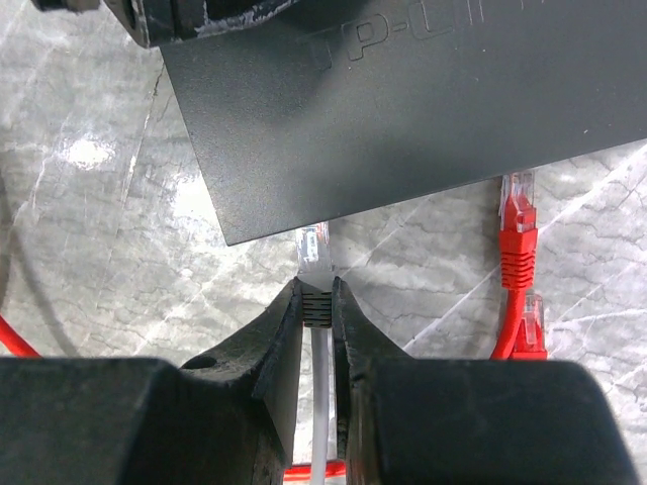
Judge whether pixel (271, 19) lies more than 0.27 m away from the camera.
no

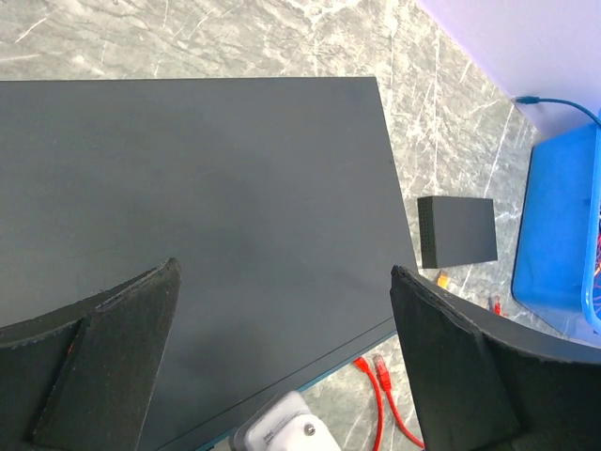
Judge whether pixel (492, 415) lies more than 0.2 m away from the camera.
no

